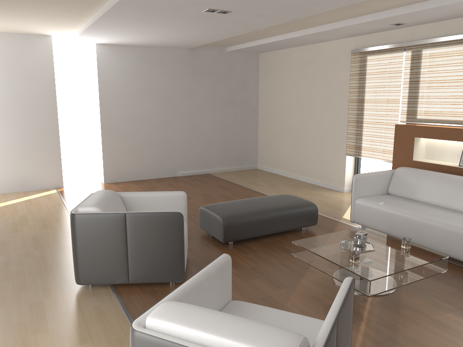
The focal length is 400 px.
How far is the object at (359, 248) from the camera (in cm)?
347.0
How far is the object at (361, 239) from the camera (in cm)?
351.1
